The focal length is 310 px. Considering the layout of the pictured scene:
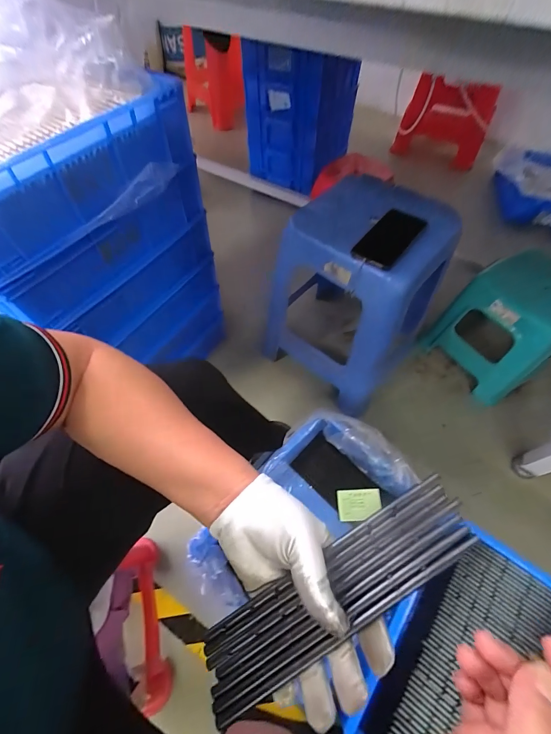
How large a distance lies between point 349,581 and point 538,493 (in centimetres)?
84.5

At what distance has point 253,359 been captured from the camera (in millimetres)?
1016

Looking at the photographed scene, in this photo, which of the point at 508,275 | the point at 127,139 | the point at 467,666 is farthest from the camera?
the point at 508,275

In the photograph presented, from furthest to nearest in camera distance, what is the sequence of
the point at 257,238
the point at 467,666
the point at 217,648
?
1. the point at 257,238
2. the point at 217,648
3. the point at 467,666

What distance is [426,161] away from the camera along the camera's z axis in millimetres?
1547

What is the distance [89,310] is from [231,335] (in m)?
0.64

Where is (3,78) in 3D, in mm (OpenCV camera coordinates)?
(-396, -420, 458)

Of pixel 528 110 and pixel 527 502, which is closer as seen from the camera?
pixel 527 502

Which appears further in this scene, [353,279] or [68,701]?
[353,279]

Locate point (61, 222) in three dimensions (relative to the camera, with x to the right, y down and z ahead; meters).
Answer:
(-0.301, -0.203, 0.442)

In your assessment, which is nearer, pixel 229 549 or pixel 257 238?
pixel 229 549

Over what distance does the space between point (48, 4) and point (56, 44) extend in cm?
4.3

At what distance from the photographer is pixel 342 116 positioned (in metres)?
1.12

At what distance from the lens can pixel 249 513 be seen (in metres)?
0.25

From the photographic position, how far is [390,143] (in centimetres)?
147.7

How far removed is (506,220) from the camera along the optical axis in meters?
1.36

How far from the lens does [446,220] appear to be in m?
0.58

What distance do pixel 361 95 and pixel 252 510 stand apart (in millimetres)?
2497

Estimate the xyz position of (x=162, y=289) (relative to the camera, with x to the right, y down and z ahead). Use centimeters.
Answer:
(-23.3, -16.0, 65.1)

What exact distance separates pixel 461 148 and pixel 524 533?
1.71 meters

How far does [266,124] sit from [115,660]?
1.39m

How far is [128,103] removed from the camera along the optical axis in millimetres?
442

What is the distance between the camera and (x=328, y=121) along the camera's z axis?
1.07 m
